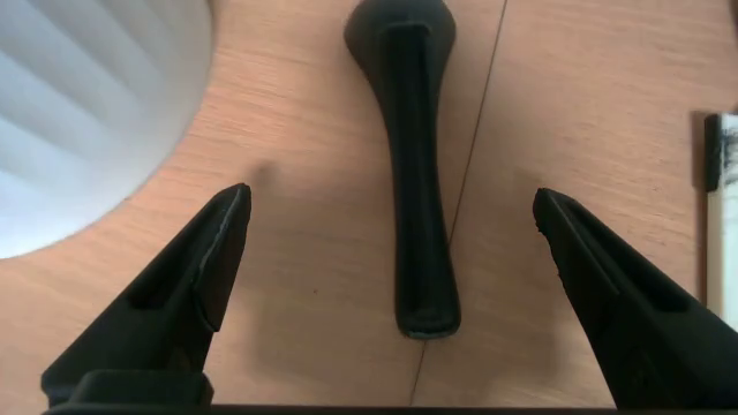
### Say the depth of the spot at pixel (624, 70). A rough figure will do.
about 163 mm

### Distance of the spot at pixel (624, 70) relative to the spot at pixel (130, 65)? A rough figure will do.
about 195 mm

### Give me the range from the camera to the spot at pixel (491, 74). A rough figure will do.
about 165 mm

### what depth is the spot at pixel (405, 263) at
A rough figure will do.
about 128 mm

### Which has the lower depth value, the spot at pixel (242, 36) or the spot at pixel (599, 240)?
the spot at pixel (599, 240)

